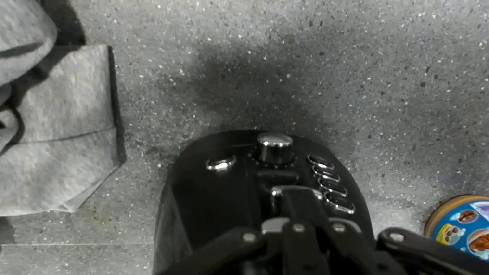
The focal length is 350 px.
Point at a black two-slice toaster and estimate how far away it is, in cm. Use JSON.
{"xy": [210, 197], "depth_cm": 21.2}
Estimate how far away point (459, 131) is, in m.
0.315
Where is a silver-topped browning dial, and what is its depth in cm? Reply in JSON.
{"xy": [275, 146], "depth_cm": 22.9}
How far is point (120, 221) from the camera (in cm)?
34.4
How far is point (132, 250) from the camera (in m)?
0.362
